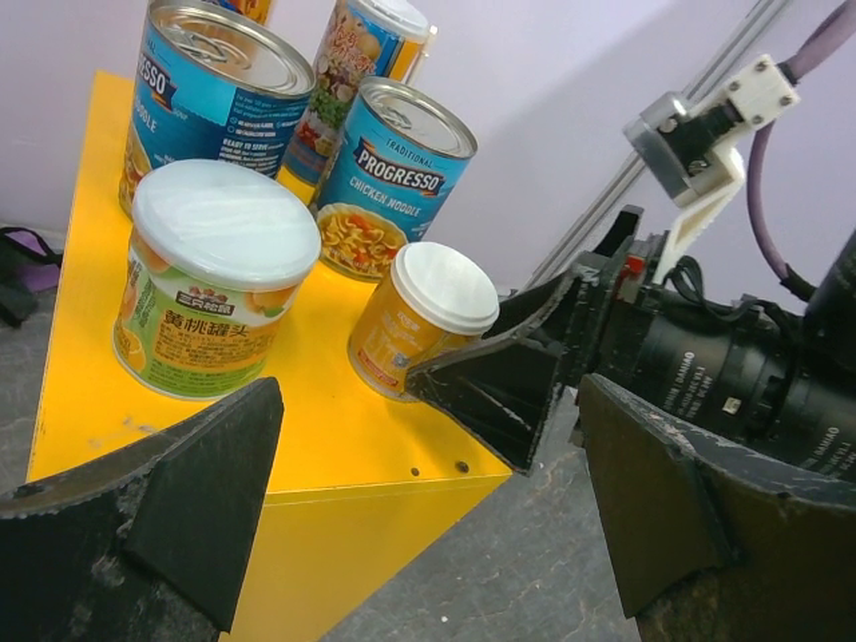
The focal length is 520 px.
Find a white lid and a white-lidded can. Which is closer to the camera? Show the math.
White lid: pixel (216, 217), depth ≈ 20.9 cm
White-lidded can: pixel (435, 301), depth ≈ 26.9 cm
Depths: 20.9 < 26.9
Closer: white lid
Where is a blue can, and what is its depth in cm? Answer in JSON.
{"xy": [405, 150], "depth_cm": 30.7}
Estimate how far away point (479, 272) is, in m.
0.309
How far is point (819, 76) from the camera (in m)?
0.771
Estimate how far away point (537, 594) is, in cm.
68.3
